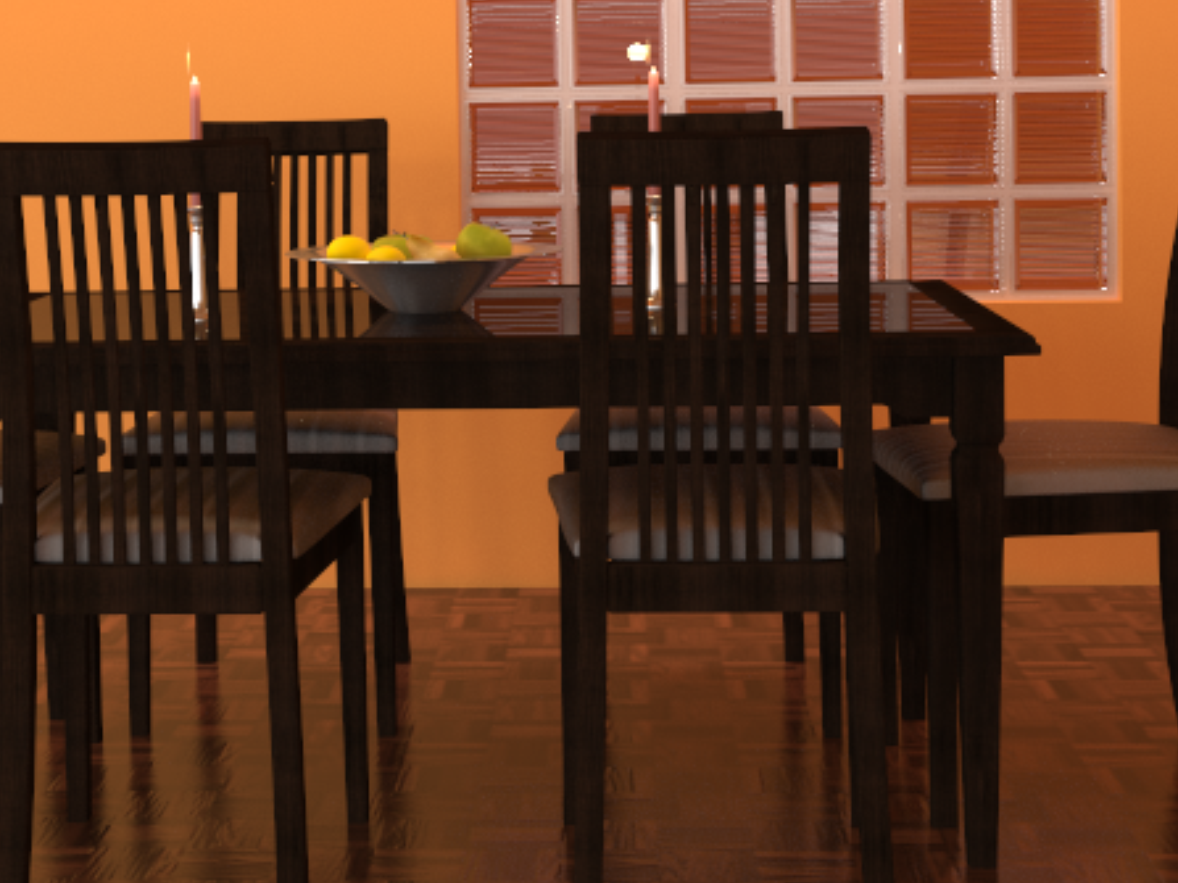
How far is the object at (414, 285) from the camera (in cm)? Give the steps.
Opposite edges: (315, 263), (541, 259)
Physical size: about 27.3 cm
Size in the image = sqrt((541 - 315)^2 + (263 - 259)^2) = 226 px
Focal length: about 2340 px
Distance = focal length * physical size / size in the image = 2340 * 27.3 / 226 = 282.7 cm
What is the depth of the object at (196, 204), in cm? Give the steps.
Opposite edges: (191, 54), (196, 316)
Physical size: about 31.1 cm
Size in the image = sqrt((196 - 191)^2 + (316 - 54)^2) = 262 px
Distance = focal length * physical size / size in the image = 2340 * 31.1 / 262 = 277.8 cm
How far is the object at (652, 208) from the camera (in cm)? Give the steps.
Opposite edges: (654, 62), (654, 304)
Physical size: about 29.1 cm
Size in the image = 304 - 62 = 242 px
Distance = focal length * physical size / size in the image = 2340 * 29.1 / 242 = 281.4 cm
